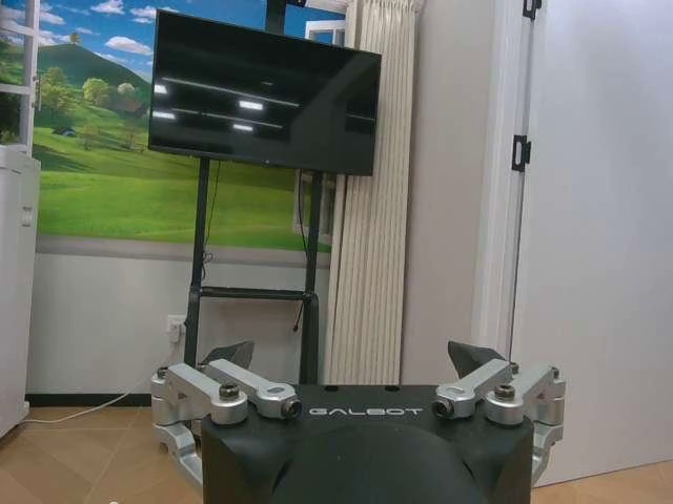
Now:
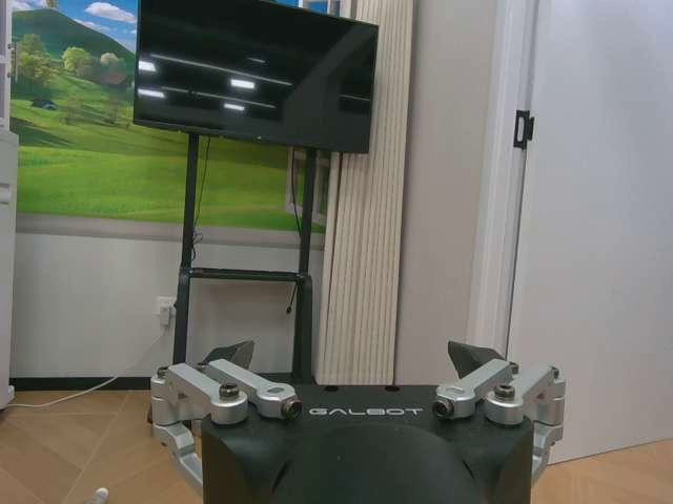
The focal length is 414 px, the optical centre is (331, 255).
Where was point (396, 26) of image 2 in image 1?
[399, 54]
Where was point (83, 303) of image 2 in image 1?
[97, 321]
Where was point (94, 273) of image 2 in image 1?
[107, 292]
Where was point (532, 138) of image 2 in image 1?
[530, 161]
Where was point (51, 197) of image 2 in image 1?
[68, 219]
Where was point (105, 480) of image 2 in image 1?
[117, 494]
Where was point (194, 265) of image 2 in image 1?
[203, 284]
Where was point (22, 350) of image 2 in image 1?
[38, 366]
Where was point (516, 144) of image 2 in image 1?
[514, 167]
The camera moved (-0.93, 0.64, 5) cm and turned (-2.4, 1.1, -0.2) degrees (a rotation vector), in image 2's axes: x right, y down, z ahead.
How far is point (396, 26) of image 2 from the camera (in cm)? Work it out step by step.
In image 1: (399, 54)
Lens distortion: small
Corrected for the turn = (399, 54) rotated by (2.4, -1.1, 0.2) degrees = (393, 33)
Disparity in y = 33 - 26 = 7 px, too small to triangulate
Estimated depth ≈ 190.5 cm
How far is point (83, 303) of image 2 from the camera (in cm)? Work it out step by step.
In image 1: (97, 321)
Lens distortion: small
Corrected for the turn = (97, 321) rotated by (2.4, -1.1, 0.2) degrees = (88, 303)
Disparity in x = 88 - 83 = 5 px, too small to triangulate
Estimated depth ≈ 181.0 cm
